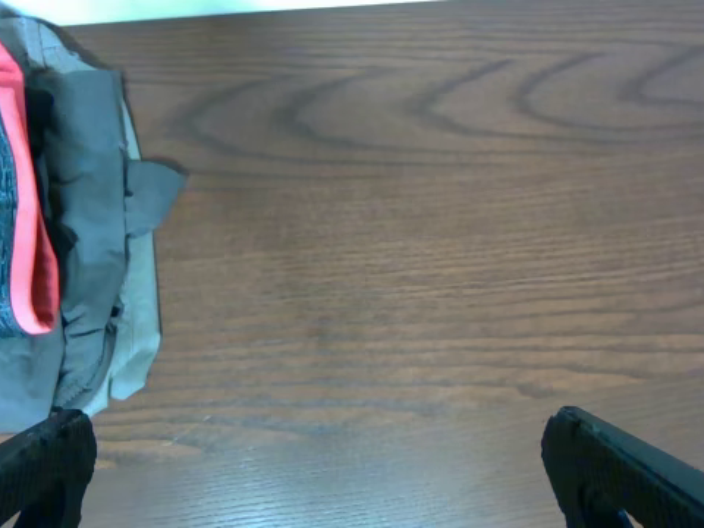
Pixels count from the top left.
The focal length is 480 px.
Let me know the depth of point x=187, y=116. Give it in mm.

approx. 379 millimeters

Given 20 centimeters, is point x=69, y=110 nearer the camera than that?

no

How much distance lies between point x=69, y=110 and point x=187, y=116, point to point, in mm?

approx. 86 millimeters

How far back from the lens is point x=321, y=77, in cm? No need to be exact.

approx. 40 centimeters

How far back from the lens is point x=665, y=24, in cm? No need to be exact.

approx. 46 centimeters

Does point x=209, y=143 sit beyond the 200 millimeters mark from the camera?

yes

